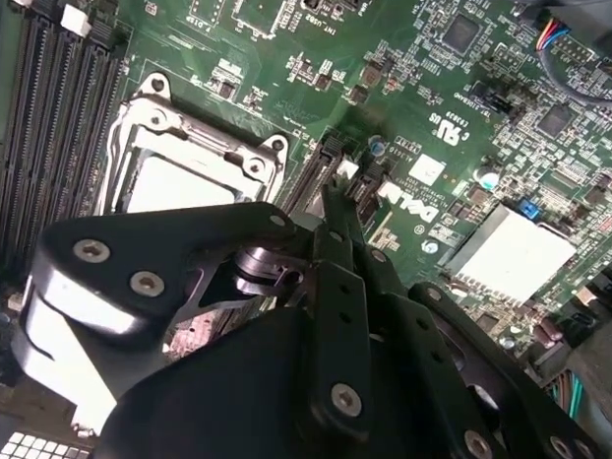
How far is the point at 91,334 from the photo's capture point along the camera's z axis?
0.070m

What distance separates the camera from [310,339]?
7.8 cm

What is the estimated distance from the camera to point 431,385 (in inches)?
2.99

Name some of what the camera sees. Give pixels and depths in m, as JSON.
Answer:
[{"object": "silver heatsink", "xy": [513, 255], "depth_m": 0.192}, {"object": "CPU socket", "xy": [179, 183], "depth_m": 0.178}]

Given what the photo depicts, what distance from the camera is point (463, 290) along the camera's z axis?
214mm

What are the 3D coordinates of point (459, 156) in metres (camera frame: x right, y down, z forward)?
(0.071, -0.034, 0.178)

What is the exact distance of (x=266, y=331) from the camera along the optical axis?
0.270 ft

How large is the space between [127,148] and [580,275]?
24.0 cm

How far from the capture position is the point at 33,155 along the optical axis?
0.582 feet

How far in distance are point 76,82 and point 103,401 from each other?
14.2 cm

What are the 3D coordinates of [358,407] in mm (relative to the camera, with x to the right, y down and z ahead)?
(9, 30, 65)

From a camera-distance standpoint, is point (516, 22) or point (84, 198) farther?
point (84, 198)

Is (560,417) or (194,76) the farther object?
(194,76)

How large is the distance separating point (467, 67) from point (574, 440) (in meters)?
0.136

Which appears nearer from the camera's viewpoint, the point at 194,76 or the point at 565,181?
the point at 194,76

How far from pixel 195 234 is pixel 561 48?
0.161m

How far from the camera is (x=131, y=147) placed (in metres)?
0.172

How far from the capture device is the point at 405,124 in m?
0.171
